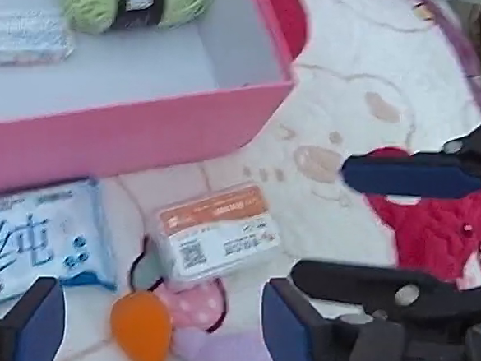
Input: In the horizontal range covered by the orange sponge and the blue-and-white wipes pack, is the orange sponge at the right or left end?
Output: right
Input: If the arm was aimed at the orange sponge but stopped at the blue-and-white wipes pack, on which side of its target did it miss, right or left?
Output: left
